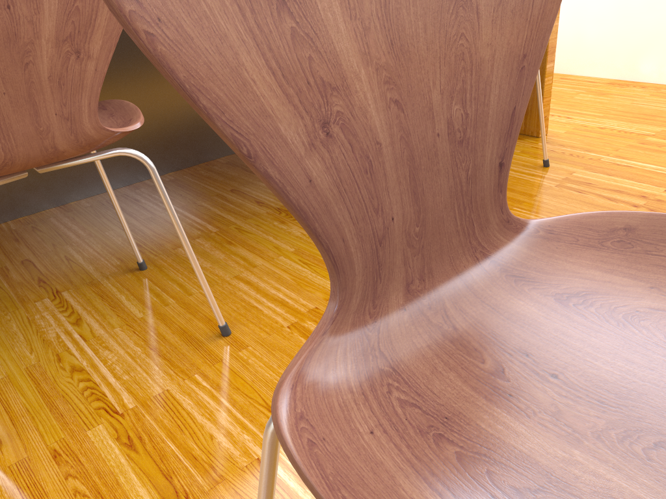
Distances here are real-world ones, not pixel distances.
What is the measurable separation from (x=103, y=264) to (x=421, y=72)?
1134 mm

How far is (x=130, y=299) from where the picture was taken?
1.19 meters

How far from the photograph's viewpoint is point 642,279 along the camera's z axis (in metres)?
0.43

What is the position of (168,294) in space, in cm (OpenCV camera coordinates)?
(-34, 9, 120)

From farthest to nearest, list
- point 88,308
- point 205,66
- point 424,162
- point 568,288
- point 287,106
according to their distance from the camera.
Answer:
1. point 88,308
2. point 568,288
3. point 424,162
4. point 287,106
5. point 205,66

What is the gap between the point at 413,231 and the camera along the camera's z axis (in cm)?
40

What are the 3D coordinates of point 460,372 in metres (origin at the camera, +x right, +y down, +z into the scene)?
(0.08, 0.08, 0.36)

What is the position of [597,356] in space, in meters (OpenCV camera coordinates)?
(0.17, 0.07, 0.37)

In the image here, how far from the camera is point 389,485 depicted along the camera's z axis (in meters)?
0.27

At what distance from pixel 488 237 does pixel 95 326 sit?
0.89m

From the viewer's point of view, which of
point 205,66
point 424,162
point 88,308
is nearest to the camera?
point 205,66

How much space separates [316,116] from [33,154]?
611mm

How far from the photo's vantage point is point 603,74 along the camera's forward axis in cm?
265

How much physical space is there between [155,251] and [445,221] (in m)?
1.09

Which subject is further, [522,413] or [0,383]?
[0,383]

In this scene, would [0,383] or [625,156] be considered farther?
[625,156]

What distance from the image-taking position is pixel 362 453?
293 mm

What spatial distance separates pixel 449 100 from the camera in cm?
40

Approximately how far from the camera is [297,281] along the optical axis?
121cm

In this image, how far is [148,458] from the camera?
0.80 meters

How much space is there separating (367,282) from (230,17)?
0.59ft

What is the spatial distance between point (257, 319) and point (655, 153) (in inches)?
53.0

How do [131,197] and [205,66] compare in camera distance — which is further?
[131,197]
